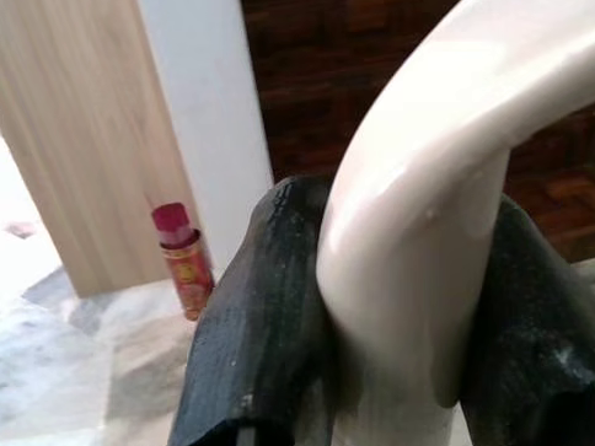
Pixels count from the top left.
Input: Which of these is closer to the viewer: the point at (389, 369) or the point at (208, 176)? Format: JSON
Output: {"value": "point at (389, 369)"}
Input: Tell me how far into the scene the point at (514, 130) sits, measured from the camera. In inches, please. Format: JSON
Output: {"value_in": 3.0}
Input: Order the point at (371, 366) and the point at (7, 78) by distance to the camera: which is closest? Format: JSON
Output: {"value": "point at (371, 366)"}
